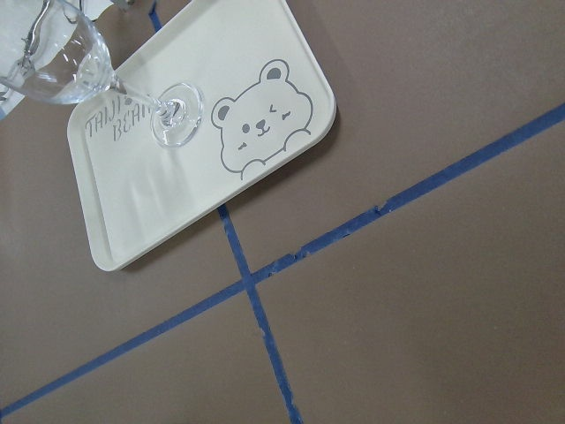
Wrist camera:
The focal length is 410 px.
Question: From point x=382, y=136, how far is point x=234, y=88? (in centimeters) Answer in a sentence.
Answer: A string stretched from point x=382, y=136 to point x=234, y=88 would measure 16.0 centimeters.

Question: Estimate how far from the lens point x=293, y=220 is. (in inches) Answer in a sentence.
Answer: The distance between the lens and point x=293, y=220 is 13.7 inches.

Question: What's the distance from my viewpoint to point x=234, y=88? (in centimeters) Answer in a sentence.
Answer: Along the camera's viewing axis, point x=234, y=88 is 40.0 centimeters out.

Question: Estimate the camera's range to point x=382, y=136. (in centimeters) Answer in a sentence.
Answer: The camera sees point x=382, y=136 at a depth of 32.2 centimeters.

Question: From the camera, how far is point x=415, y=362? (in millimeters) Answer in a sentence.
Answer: Point x=415, y=362 is at a depth of 284 millimeters.

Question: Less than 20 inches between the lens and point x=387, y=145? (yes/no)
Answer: Yes.

